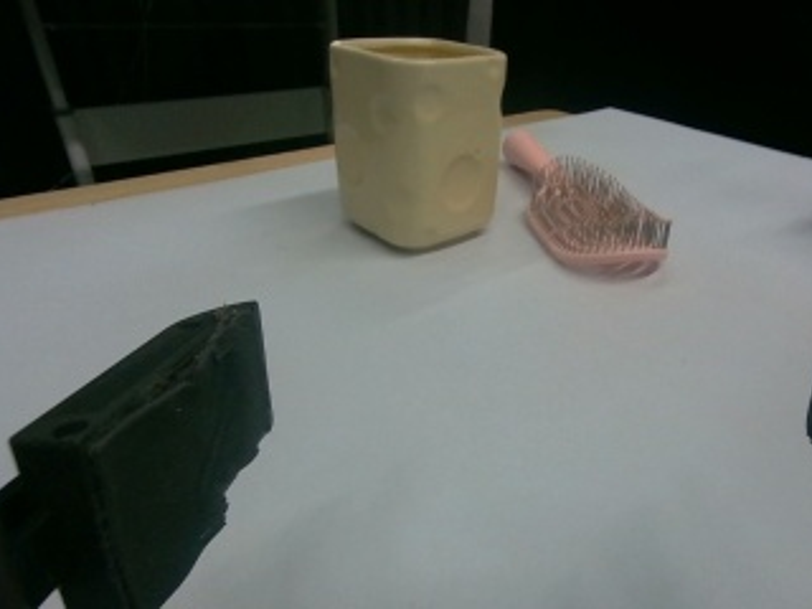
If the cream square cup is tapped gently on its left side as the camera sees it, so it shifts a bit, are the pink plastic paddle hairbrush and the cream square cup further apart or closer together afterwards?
Closer together
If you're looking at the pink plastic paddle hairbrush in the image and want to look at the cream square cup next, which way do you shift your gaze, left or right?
Left
